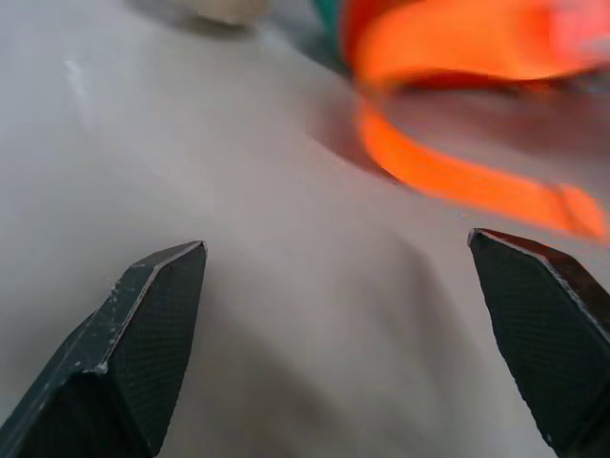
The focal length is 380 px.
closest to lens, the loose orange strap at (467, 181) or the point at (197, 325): the point at (197, 325)
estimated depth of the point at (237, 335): 9.8 centimetres
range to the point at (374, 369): 10.0 centimetres
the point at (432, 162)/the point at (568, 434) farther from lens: the point at (432, 162)
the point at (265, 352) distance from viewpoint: 9.7 centimetres
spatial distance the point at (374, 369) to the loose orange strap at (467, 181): 9.9 centimetres
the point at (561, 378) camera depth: 6.4 centimetres
